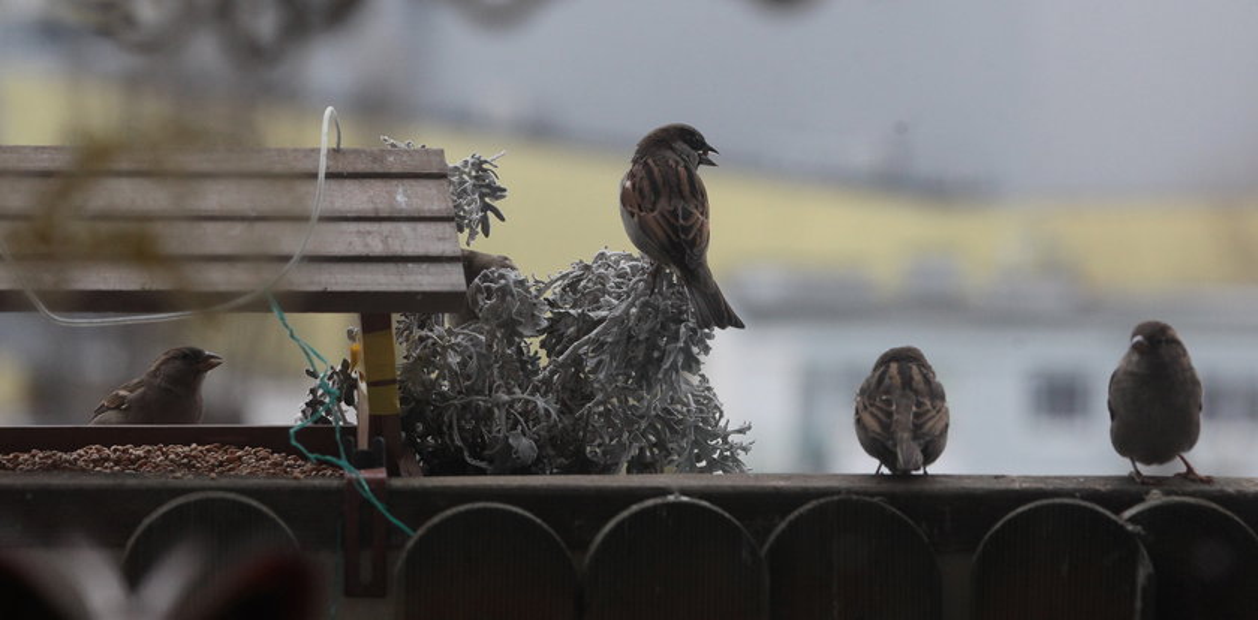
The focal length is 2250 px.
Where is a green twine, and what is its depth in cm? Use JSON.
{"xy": [336, 424], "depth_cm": 143.3}
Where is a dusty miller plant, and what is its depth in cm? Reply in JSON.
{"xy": [580, 376], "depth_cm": 160.5}
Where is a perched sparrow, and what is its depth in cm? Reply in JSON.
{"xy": [676, 214], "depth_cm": 166.1}
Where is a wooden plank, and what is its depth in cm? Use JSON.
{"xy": [204, 535], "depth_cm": 128.9}
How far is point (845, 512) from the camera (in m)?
1.306
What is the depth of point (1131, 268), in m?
1.834
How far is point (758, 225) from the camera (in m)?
2.030
